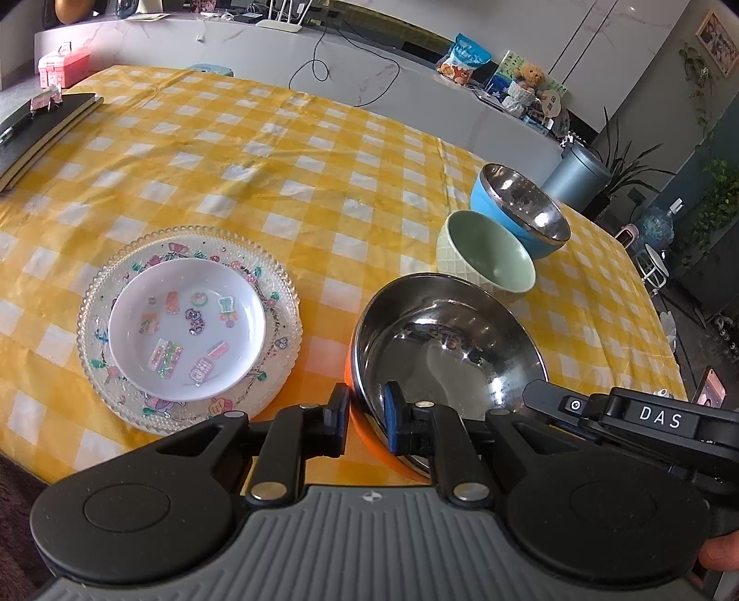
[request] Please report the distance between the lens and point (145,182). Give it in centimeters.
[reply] 24.9 centimeters.
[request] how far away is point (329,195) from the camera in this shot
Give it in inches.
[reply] 12.6 inches.
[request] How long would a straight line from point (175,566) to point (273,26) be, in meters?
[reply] 1.619 meters.
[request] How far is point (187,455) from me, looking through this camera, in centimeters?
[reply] 7.3 centimeters.
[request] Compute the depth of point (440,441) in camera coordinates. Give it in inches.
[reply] 3.2 inches.
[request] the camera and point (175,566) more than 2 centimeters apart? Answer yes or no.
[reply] Yes.
